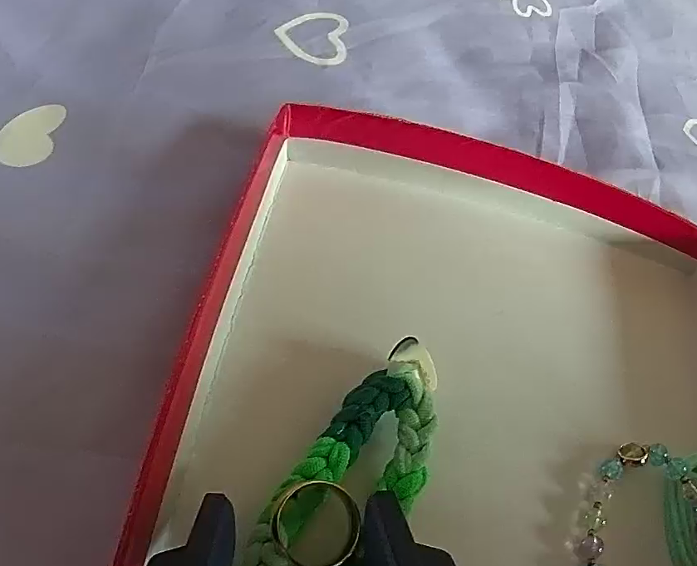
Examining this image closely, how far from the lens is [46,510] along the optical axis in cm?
11.0

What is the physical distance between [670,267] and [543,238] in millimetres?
74

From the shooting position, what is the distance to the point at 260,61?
22.7cm

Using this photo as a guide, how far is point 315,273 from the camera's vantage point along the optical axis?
0.579 ft

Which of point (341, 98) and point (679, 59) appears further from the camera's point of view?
point (679, 59)

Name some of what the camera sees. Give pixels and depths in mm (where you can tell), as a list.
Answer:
- green braided bracelet (375, 440)
- red-rimmed box (458, 143): 200 mm
- beaded bracelet (599, 540)
- gold ring (318, 538)

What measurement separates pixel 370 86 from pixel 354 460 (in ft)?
0.569

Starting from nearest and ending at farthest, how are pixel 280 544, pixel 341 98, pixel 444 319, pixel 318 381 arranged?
pixel 280 544 → pixel 318 381 → pixel 444 319 → pixel 341 98

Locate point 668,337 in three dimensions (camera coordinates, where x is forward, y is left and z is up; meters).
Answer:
(0.190, -0.138, -0.017)

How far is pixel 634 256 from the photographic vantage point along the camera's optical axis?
21.4 cm

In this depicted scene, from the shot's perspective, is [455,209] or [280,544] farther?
[455,209]

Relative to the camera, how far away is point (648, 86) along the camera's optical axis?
0.274m

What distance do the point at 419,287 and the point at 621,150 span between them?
157 millimetres

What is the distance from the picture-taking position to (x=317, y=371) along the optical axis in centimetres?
15.4

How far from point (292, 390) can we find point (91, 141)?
137 millimetres

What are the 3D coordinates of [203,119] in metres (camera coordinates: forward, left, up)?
(0.207, 0.060, 0.072)

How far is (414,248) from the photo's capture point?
19.1 cm

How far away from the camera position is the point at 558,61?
265 mm
